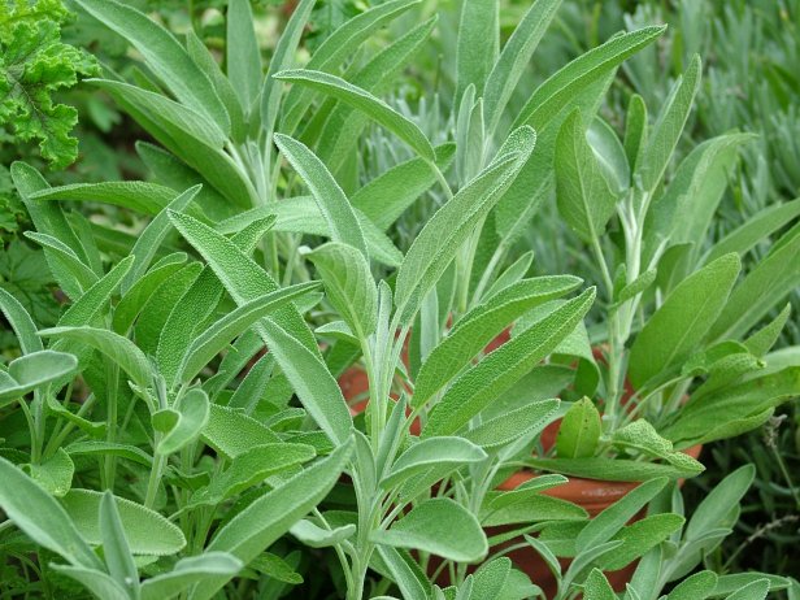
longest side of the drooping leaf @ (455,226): 0.082 meters
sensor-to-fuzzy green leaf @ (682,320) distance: 0.805 meters
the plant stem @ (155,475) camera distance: 0.670 meters
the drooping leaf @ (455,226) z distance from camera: 0.655 meters
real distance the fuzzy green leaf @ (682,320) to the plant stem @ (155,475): 0.270 meters
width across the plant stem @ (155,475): 0.004 meters
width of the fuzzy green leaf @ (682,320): 0.024 meters
